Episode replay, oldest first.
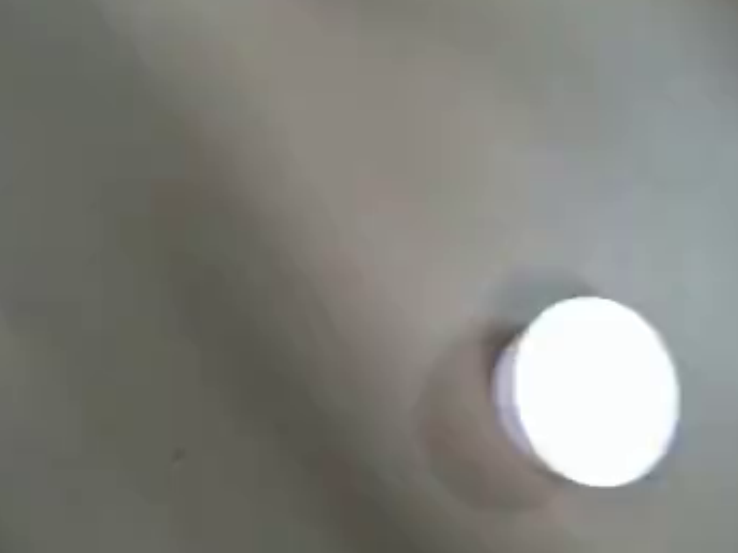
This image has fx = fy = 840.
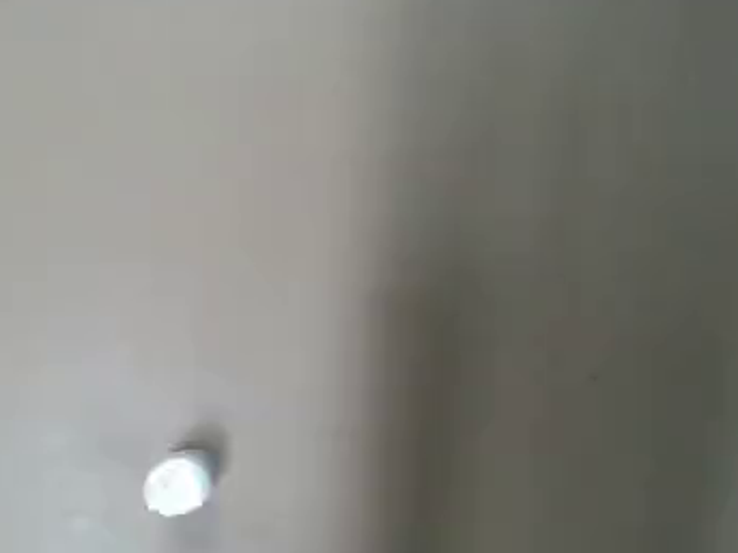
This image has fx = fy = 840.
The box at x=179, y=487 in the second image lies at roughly 47.7 centimeters from the camera.
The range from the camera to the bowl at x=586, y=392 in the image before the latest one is 54.3 centimeters.
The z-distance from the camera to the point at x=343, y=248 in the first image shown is 54.3 centimeters.
